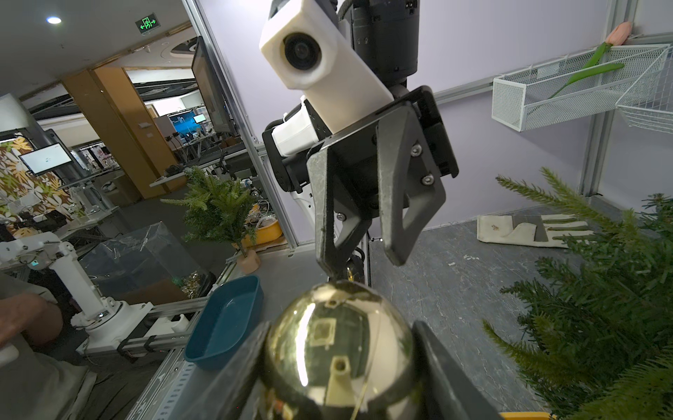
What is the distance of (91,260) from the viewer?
1.048 meters

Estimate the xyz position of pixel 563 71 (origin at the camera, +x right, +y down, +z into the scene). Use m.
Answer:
(0.587, -0.321, 0.613)

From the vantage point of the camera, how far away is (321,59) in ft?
0.433

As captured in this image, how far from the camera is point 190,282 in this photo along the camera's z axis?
1.141 metres

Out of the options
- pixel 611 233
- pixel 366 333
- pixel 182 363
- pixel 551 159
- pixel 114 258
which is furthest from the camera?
pixel 114 258

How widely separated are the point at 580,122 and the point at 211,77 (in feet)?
3.453

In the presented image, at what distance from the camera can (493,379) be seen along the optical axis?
0.415m

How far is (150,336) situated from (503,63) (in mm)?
1290

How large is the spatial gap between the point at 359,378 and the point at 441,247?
0.720 meters

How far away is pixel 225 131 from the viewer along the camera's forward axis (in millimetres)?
752

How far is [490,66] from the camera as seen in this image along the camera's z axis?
642 mm

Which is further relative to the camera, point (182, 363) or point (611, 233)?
point (182, 363)

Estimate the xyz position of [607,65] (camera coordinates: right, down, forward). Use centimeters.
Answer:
(63.5, -30.4, 55.4)

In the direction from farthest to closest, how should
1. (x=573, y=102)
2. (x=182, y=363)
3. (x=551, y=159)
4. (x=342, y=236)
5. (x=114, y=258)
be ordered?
(x=114, y=258), (x=551, y=159), (x=182, y=363), (x=573, y=102), (x=342, y=236)

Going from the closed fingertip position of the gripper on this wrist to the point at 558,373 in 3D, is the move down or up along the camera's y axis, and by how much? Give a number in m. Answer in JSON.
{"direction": "down", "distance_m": 0.109}

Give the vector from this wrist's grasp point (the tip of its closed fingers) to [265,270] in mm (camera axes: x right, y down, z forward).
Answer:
(-273, 181, 781)

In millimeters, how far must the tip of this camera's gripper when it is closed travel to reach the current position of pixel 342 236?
82

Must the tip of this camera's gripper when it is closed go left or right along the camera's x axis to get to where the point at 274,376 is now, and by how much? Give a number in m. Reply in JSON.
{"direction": "left", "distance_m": 0.019}

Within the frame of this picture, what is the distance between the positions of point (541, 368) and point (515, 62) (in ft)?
2.298

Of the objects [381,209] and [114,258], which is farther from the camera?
[114,258]

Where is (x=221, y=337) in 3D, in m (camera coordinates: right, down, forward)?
(-0.337, 0.358, 0.677)

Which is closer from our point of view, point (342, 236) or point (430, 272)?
point (342, 236)

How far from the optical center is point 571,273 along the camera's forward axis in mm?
215

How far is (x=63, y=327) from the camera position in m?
0.836

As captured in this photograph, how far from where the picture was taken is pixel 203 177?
0.733 m

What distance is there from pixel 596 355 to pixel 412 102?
0.259 metres
